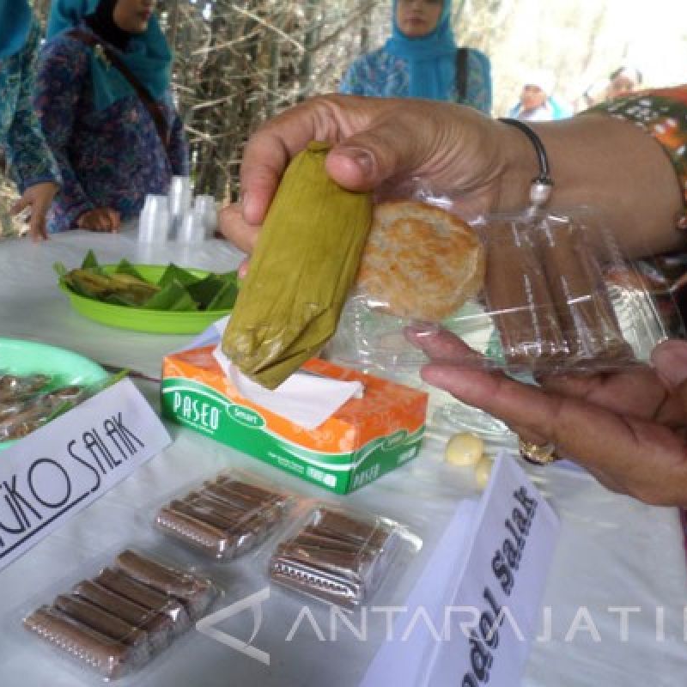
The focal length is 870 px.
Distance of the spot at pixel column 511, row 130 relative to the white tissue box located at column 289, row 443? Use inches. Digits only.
11.6
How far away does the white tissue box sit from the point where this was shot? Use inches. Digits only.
25.1
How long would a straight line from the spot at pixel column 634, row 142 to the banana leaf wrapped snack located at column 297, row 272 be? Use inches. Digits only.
13.4
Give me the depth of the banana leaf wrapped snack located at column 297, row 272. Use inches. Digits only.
20.9
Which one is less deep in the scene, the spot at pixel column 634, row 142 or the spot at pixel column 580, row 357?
spot at pixel column 580, row 357
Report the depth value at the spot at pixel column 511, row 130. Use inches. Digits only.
26.4
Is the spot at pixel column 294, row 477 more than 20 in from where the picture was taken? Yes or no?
Yes.
